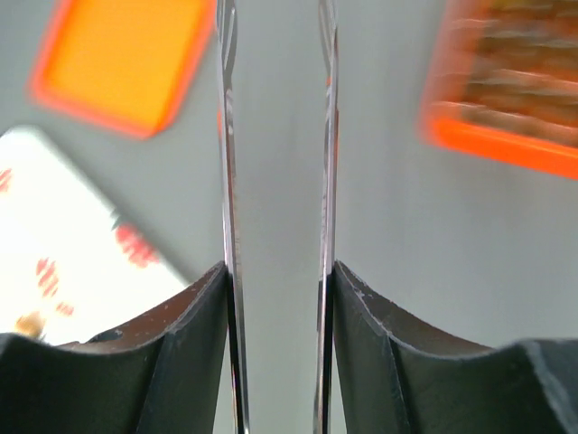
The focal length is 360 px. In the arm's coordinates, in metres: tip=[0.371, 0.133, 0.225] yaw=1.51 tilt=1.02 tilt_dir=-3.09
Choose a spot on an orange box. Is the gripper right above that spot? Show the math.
Orange box: pixel (117, 63)
Spot straight below the gripper: (319, 268)
Offset right in the image ≈ -0.236 m
Offset up in the image ≈ 0.236 m
Image right, in the arm's axes = (cos(yaw), sin(yaw)) = (cos(1.51), sin(1.51)) = (0.061, 0.998)
Image up, in the arm's axes = (-sin(yaw), cos(yaw)) = (-0.998, 0.061)
Move = offset right × image right + offset up × image up = -0.236 × (0.061, 0.998) + 0.236 × (-0.998, 0.061) = (-0.250, -0.221) m
New position = tip + move = (0.371, 0.133) + (-0.250, -0.221) = (0.121, -0.088) m
Length of the move = √((-0.250)² + (-0.221)²) = 0.334 m
Lined up (within 0.02 m)? 0.334 ≥ 0.02, so no
